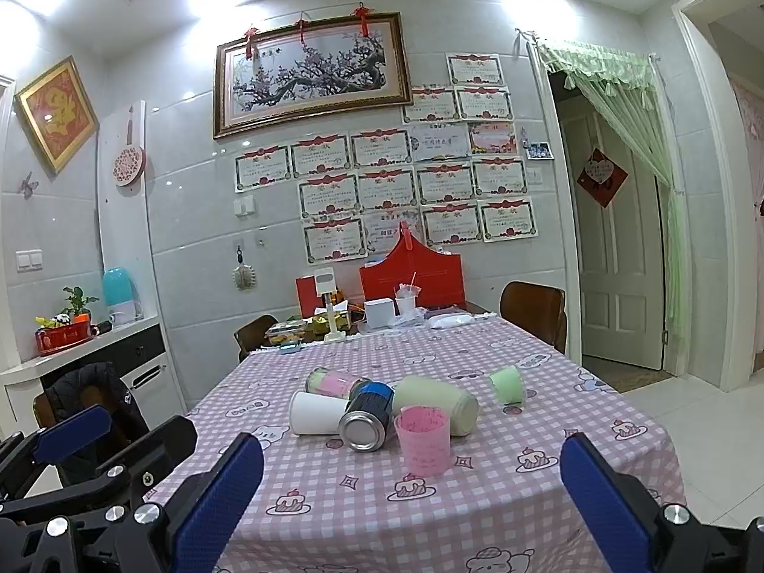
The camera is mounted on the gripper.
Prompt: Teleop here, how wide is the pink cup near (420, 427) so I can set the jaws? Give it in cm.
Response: 5.7

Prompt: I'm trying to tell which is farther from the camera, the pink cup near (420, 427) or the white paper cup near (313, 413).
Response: white paper cup

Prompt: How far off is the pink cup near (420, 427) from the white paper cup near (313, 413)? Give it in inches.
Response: 7.3

